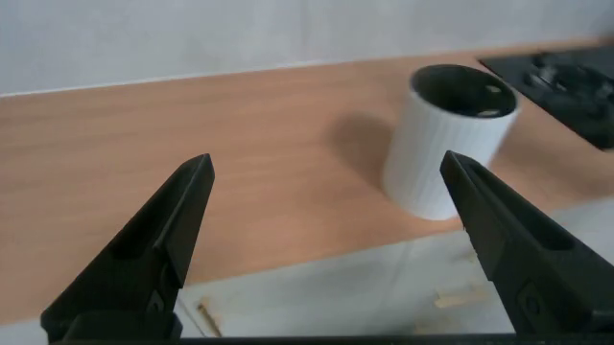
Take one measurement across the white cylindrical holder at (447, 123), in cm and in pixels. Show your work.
Actual span ≈ 22.8 cm
Edge pixels: (401, 205), (478, 71)
Span in pixels = √((478 − 401)² + (205 − 71)²) = 155 px
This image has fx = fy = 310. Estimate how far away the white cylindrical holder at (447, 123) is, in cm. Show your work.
Distance = focal length × actual span ÷ span in pixels = 310 × 22.8 ÷ 155 = 45.6 cm
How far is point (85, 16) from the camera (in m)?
0.692
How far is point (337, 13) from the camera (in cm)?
81.4
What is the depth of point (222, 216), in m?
0.508
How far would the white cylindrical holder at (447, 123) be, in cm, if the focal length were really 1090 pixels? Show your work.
Distance = focal length × actual span ÷ span in pixels = 1090 × 22.8 ÷ 155 = 160.3 cm
